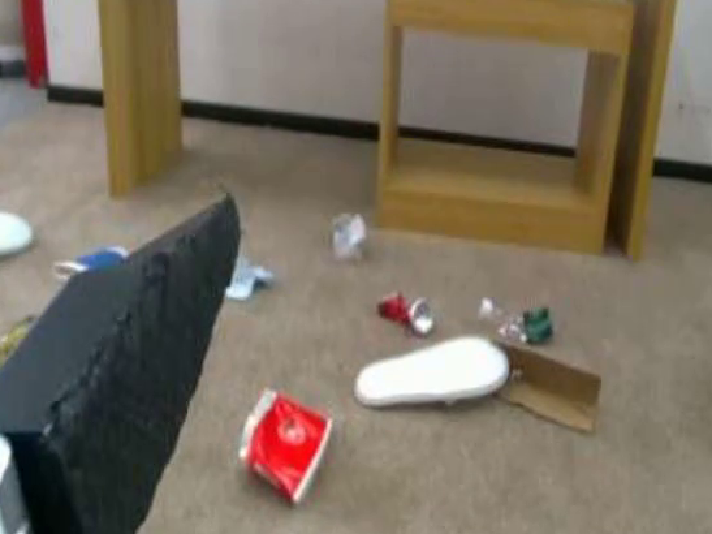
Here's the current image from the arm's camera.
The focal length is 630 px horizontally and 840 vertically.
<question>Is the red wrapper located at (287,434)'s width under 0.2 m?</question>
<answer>Yes.</answer>
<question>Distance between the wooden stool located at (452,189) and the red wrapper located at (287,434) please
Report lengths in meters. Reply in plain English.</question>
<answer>The distance is about 0.80 m.</answer>
